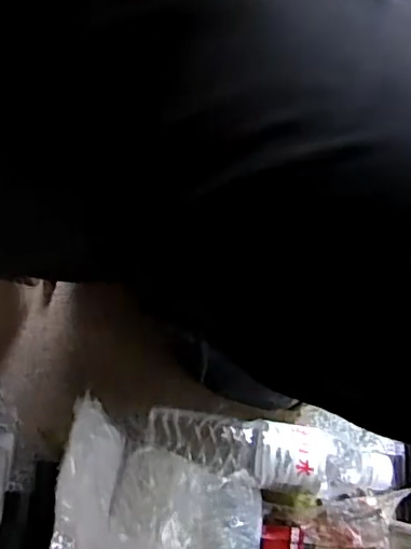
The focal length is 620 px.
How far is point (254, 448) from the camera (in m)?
0.545
